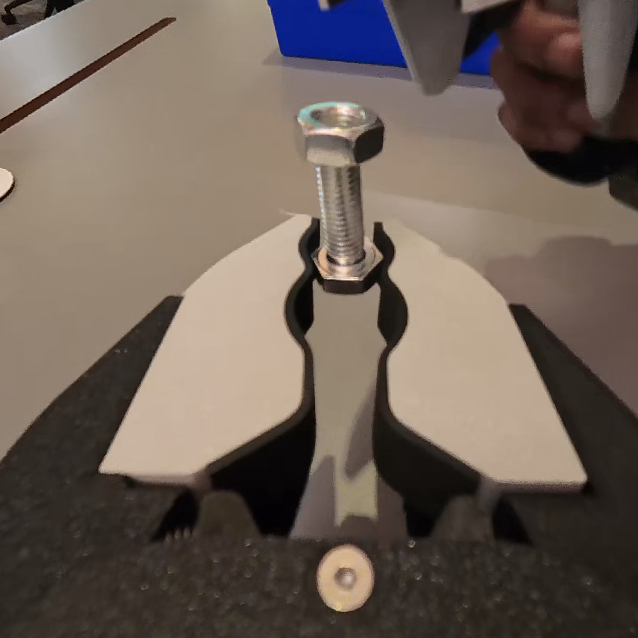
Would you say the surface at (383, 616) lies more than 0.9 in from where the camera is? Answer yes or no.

yes

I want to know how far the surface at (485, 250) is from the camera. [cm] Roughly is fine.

27 cm

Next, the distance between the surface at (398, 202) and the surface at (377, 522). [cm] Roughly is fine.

20 cm

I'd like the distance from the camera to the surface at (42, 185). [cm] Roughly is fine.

35 cm

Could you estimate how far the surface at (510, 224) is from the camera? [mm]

284 mm

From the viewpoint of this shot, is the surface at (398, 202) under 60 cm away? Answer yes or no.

yes

